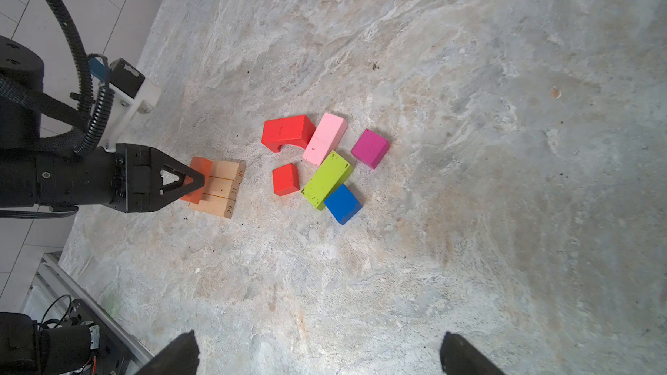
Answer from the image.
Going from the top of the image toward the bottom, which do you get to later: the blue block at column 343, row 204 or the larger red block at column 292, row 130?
the blue block

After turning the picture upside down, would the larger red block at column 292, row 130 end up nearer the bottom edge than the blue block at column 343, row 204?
yes

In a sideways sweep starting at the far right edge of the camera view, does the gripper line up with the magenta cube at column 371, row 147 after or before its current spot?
before

